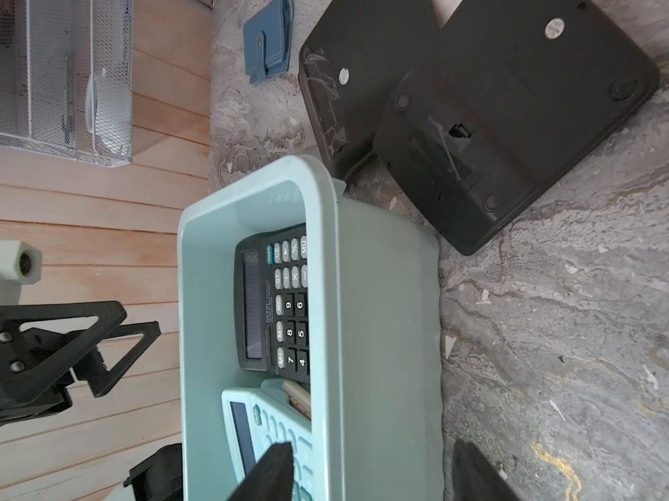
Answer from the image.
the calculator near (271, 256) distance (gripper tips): 218 millimeters
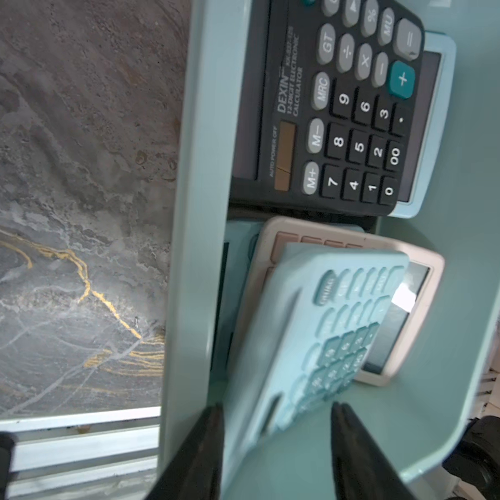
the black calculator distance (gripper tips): 143 millimeters
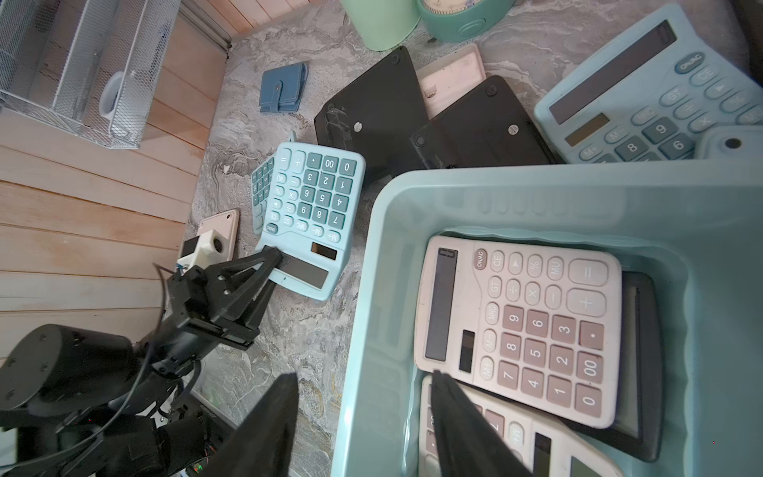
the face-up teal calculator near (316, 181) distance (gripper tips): 233 millimeters
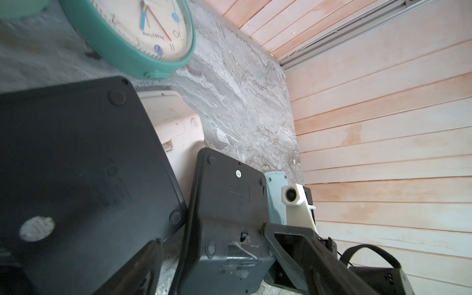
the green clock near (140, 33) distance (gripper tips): 185 millimeters
